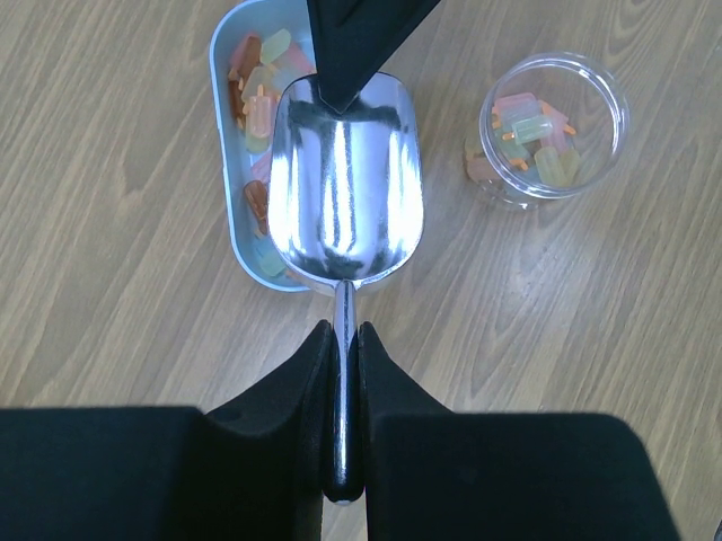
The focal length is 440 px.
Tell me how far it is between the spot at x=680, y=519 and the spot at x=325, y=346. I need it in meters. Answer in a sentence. It's about 0.097 m.
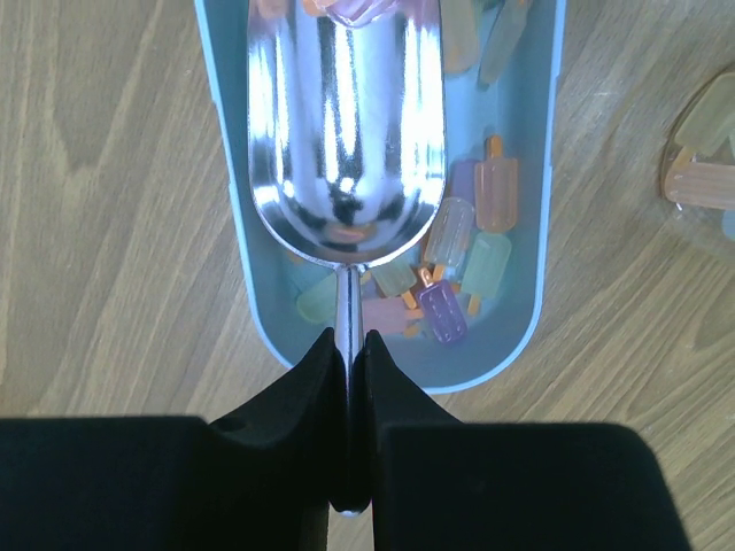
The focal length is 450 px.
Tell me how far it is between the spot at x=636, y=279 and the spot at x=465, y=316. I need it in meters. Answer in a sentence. It's about 0.075 m.
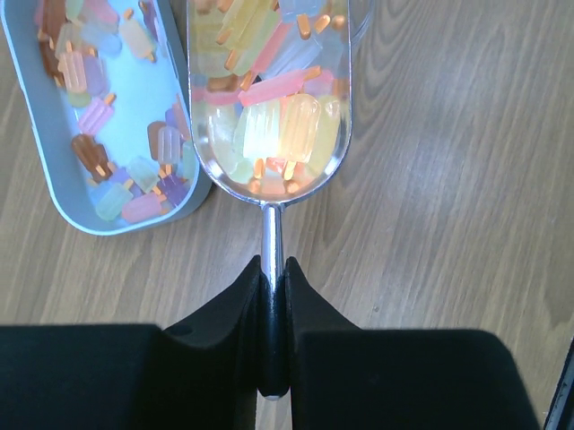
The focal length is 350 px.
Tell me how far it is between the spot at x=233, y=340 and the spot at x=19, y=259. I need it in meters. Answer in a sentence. It's about 0.288 m.
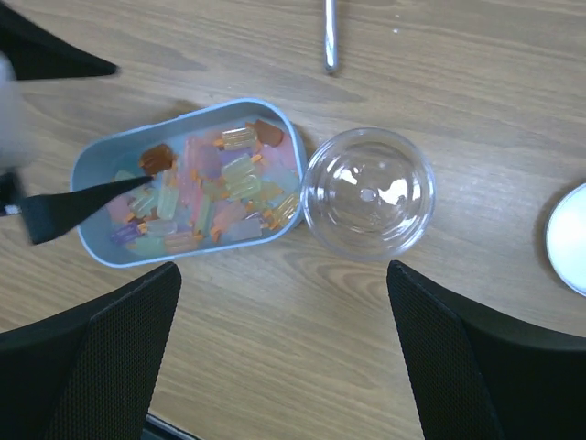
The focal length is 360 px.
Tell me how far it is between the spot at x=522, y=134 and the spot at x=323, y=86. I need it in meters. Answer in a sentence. It's about 0.147 m.
